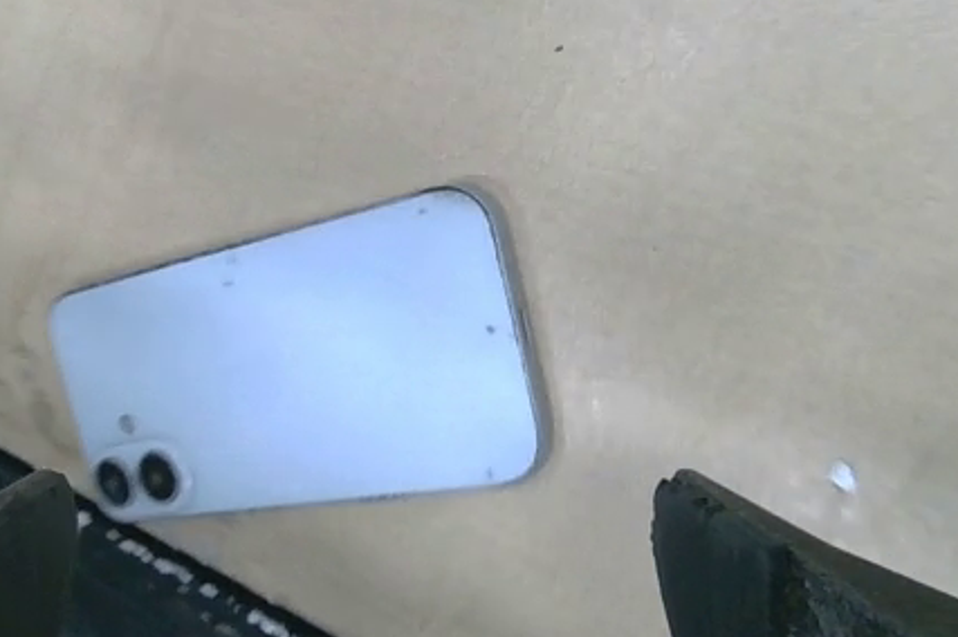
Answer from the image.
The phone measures 7.0cm across.
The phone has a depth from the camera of 25.0cm.
